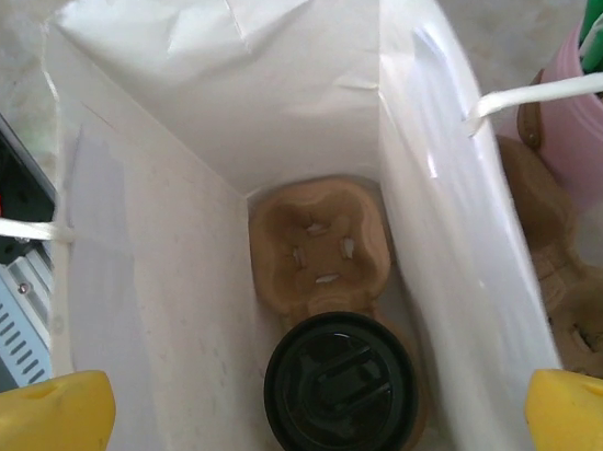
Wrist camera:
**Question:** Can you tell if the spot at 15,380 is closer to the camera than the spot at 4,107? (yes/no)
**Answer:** Yes.

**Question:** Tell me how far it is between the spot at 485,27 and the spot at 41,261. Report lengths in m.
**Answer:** The distance is about 0.478m.

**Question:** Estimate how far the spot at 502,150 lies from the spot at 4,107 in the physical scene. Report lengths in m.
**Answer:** That's roughly 0.484m.

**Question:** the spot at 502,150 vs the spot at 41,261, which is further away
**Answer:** The more distant is the spot at 41,261.

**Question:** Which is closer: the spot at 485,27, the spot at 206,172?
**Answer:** The spot at 206,172 is closer to the camera.

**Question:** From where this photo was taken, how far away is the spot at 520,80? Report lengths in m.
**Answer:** It's about 0.387m away.

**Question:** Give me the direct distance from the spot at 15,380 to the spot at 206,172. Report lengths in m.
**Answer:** 0.295m

